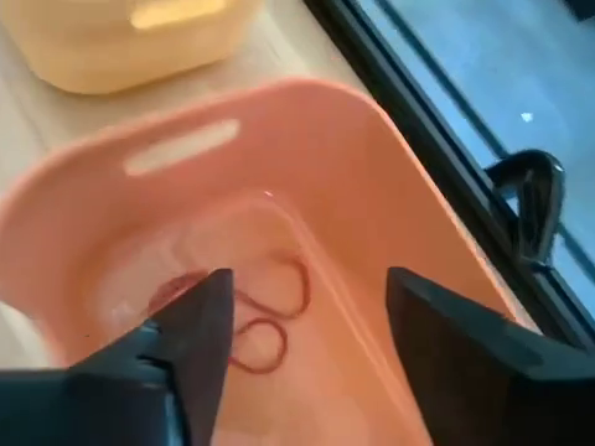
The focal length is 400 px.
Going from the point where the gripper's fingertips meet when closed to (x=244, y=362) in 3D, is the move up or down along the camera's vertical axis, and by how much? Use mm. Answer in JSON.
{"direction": "down", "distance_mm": 46}

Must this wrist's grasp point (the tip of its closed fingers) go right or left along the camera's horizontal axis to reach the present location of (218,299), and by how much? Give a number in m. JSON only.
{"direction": "left", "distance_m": 0.019}

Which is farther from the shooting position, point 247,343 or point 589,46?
point 589,46

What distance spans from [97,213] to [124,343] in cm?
9.7

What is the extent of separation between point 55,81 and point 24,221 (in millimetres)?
106

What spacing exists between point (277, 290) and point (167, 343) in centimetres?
13.8

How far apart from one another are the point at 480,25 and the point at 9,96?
2.092 meters

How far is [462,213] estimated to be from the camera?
0.264 m

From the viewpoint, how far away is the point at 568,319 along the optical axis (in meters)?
0.249

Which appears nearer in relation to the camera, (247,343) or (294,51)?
(247,343)

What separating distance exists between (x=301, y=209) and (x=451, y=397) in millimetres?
145

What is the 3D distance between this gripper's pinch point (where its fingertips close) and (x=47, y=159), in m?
0.083

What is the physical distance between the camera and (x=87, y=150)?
0.386 feet

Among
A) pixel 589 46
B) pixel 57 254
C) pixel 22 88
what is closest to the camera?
pixel 57 254

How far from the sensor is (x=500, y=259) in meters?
0.258

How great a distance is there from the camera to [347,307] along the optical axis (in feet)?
0.698

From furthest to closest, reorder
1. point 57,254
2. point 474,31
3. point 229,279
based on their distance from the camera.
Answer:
point 474,31 > point 57,254 > point 229,279

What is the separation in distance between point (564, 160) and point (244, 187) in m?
1.924

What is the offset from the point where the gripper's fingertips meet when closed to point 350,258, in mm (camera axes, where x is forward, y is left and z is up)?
(98, -24, 0)

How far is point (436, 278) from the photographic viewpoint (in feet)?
0.557

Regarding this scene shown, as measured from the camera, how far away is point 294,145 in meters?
0.180

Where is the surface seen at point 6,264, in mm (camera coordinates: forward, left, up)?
(105, 80, -11)

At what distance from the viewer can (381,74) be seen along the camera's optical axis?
0.266 metres

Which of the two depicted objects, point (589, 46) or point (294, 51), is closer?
point (294, 51)

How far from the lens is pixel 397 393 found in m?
0.207

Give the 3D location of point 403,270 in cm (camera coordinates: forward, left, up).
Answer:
(10.2, -2.6, -1.2)

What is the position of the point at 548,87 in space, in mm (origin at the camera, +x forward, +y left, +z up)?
(1880, -1118, 607)
